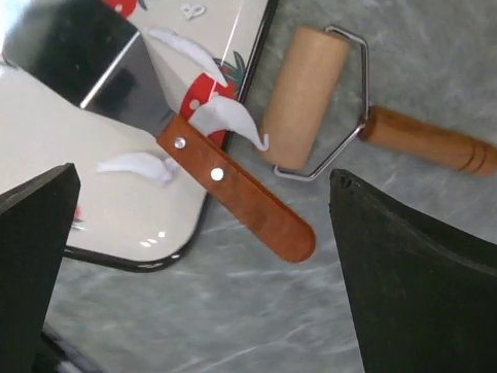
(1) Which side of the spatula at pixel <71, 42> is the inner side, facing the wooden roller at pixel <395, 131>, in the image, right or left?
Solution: Right
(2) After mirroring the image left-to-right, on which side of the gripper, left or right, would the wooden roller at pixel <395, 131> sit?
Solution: Left
